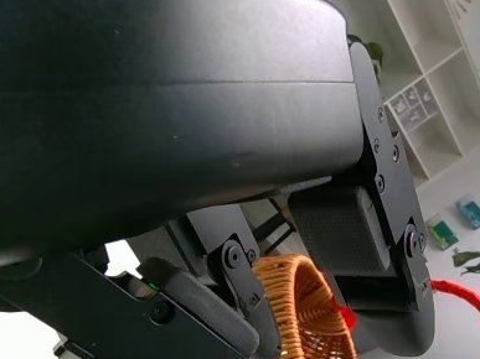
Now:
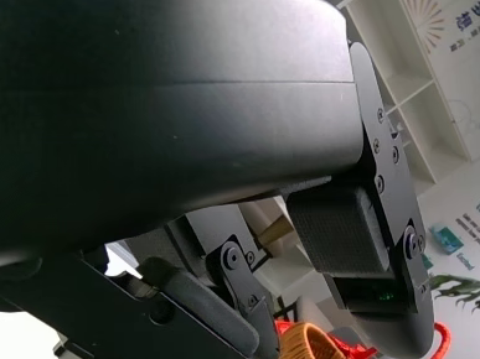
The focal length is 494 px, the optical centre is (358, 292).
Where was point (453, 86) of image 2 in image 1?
out of view
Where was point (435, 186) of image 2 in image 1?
[462, 159]
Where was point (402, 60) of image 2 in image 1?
[430, 26]
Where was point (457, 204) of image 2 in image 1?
out of view
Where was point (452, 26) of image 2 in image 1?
out of view
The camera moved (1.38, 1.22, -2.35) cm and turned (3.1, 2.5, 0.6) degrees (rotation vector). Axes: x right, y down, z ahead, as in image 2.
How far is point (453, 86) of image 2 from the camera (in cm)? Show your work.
Match in image 1: out of view, so can't triangulate
Depth by eye ≈ 383.6 cm
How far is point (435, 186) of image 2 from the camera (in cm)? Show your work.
Match in image 1: (462, 159)
Lens distortion: small
Corrected for the turn = (462, 159) rotated by (-3.1, -2.5, -0.6) degrees = (437, 187)
Disparity in x = 437 − 435 = 2 px, too small to triangulate
Depth by eye ≈ 425.6 cm
